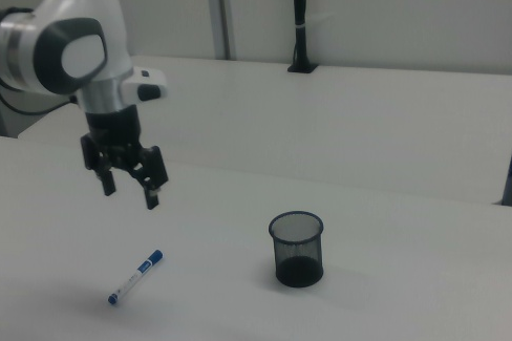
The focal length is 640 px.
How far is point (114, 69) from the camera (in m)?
0.856
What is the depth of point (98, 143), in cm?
91.8
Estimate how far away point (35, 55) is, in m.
0.750
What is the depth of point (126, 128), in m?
0.907
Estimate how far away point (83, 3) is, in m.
0.793
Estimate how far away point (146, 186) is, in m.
0.944
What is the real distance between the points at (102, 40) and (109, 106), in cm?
9.9
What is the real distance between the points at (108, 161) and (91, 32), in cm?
23.6
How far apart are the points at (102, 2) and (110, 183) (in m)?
0.308
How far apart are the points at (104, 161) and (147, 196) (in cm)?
8.6
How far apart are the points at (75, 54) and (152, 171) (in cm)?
21.6
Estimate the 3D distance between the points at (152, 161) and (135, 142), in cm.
3.9
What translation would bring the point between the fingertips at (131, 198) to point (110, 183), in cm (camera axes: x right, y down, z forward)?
-3.6, -2.5, 1.6
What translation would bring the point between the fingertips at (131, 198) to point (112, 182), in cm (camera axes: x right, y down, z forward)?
-3.3, -2.7, 2.0
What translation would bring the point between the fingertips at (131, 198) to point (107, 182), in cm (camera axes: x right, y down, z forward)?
-4.0, -2.7, 1.0
